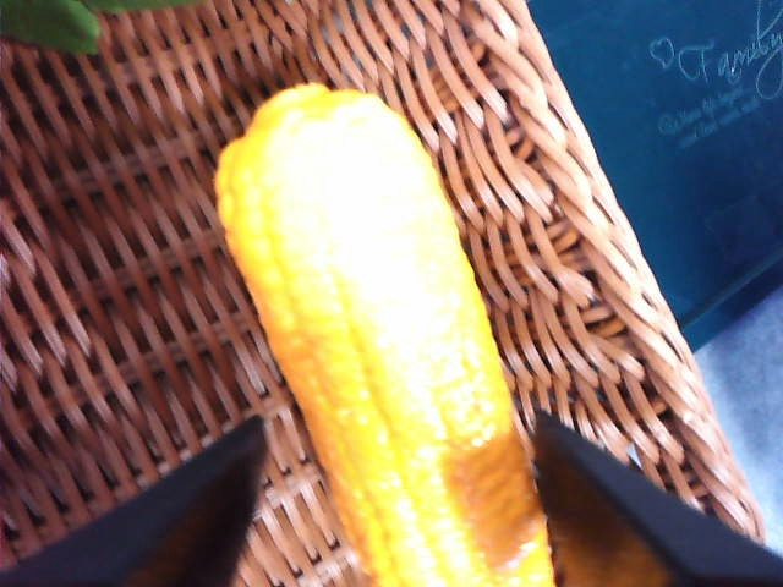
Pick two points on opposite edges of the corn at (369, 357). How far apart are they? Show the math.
Real size ≈ 4.4 cm
Edges: (292, 389), (486, 310)
Size in pixels = √((486 - 292)² + (389 - 310)²) = 209 px
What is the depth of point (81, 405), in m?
0.126
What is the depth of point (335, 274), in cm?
10.2
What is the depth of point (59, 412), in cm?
12.4
